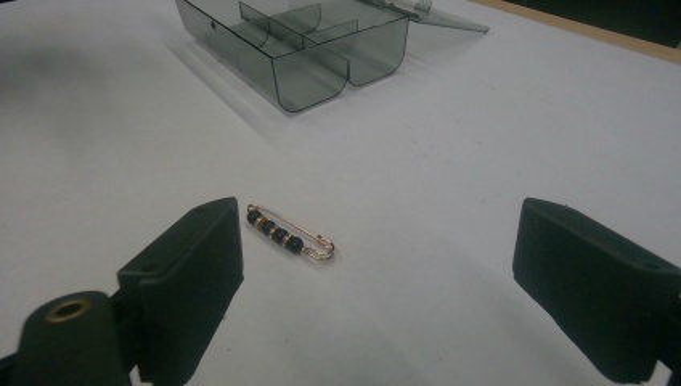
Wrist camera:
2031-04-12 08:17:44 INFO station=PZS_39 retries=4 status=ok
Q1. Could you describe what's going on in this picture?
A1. Two dark gripper fingers reach in from the left and right over a pale surface. Between them, nearer the left finger, lies a gold-toned safety pin decorated with dark beads. Behind it is a clear, smoky plastic container with dividers.

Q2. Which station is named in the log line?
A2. The station named in the log line is PZS_39.

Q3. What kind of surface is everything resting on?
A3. Things are resting on a plain, whitish flat surface.

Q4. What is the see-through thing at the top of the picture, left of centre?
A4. A clear plastic box with compartments

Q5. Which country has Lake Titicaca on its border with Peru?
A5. Bolivia shares Lake Titicaca with Peru.

Q6. Check whether point 383,245 lies at a greater depth than point 302,52. Format: JSON
A6. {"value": false}

